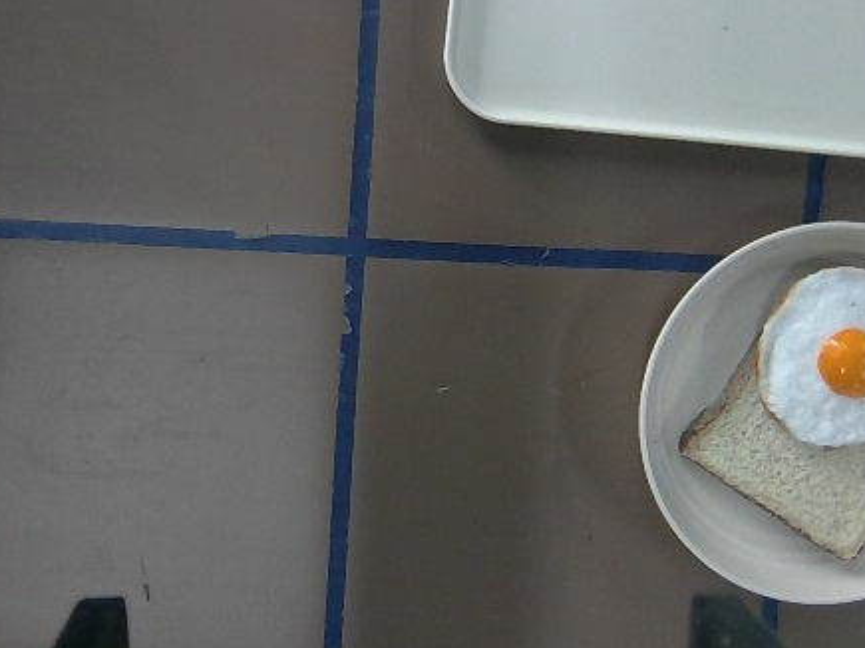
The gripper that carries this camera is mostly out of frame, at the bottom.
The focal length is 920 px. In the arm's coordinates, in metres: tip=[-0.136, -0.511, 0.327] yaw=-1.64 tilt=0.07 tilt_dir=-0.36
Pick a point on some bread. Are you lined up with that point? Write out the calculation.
Bread: at (830, 493)
Going straight down, the gripper lands at: (345, 371)
Offset right in the picture ≈ 0.250 m
Offset up in the picture ≈ -0.068 m
Picture right, in the arm's axes = (cos(yaw), sin(yaw)) = (cos(-1.64), sin(-1.64)) = (-0.069, -0.998)
Picture up, in the arm's axes = (-sin(yaw), cos(yaw)) = (0.998, -0.069)
Move = offset right × picture right + offset up × picture up = 0.250 × (-0.069, -0.998) + (-0.068) × (0.998, -0.069) = (-0.085, -0.245) m
Goal = tip + move = (-0.136, -0.511) + (-0.085, -0.245) = (-0.221, -0.756) m
Distance to move = √((-0.085)² + (-0.245)²) = 0.259 m
Lined up (within 0.02 m)? 0.259 ≥ 0.02, so no
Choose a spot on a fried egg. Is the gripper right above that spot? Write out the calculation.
Fried egg: at (848, 356)
Going straight down, the gripper lands at: (345, 371)
Offset right in the picture ≈ 0.251 m
Offset up in the picture ≈ 0.006 m
Picture right, in the arm's axes = (cos(yaw), sin(yaw)) = (cos(-1.64), sin(-1.64)) = (-0.069, -0.998)
Picture up, in the arm's axes = (-sin(yaw), cos(yaw)) = (0.998, -0.069)
Move = offset right × picture right + offset up × picture up = 0.251 × (-0.069, -0.998) + 0.006 × (0.998, -0.069) = (-0.011, -0.251) m
Goal = tip + move = (-0.136, -0.511) + (-0.011, -0.251) = (-0.147, -0.762) m
Distance to move = √((-0.011)² + (-0.251)²) = 0.251 m
Lined up (within 0.02 m)? 0.251 ≥ 0.02, so no
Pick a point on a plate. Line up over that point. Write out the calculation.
Plate: at (710, 330)
Going straight down, the gripper lands at: (345, 371)
Offset right in the picture ≈ 0.192 m
Offset up in the picture ≈ 0.018 m
Picture right, in the arm's axes = (cos(yaw), sin(yaw)) = (cos(-1.64), sin(-1.64)) = (-0.069, -0.998)
Picture up, in the arm's axes = (-sin(yaw), cos(yaw)) = (0.998, -0.069)
Move = offset right × picture right + offset up × picture up = 0.192 × (-0.069, -0.998) + 0.018 × (0.998, -0.069) = (0.005, -0.193) m
Goal = tip + move = (-0.136, -0.511) + (0.005, -0.193) = (-0.131, -0.704) m
Distance to move = √(0.005² + (-0.193)²) = 0.193 m
Already lined up (within 0.02 m)? 0.193 ≥ 0.02, so no
